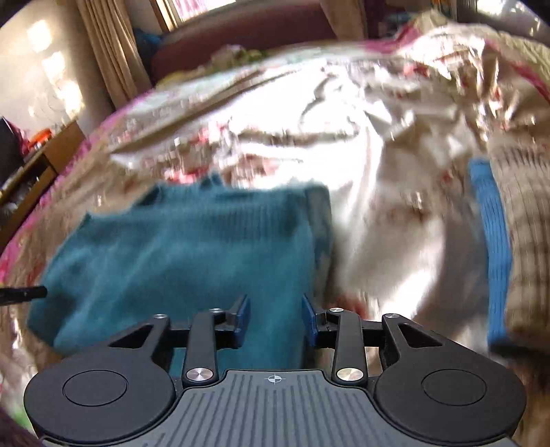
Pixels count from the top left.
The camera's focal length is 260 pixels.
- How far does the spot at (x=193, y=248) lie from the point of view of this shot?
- 0.264 meters
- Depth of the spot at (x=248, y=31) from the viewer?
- 1.502 meters
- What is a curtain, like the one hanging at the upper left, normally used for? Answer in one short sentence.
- It is used to block light and give privacy at a window.
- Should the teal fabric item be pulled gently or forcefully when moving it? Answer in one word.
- Gently
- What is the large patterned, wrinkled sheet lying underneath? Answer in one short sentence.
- The patterned sheet is under the teal cloth item.
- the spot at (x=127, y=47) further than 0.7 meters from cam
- yes
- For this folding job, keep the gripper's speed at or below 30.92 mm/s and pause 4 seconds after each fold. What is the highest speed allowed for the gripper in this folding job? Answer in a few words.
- 30.92 mm/s
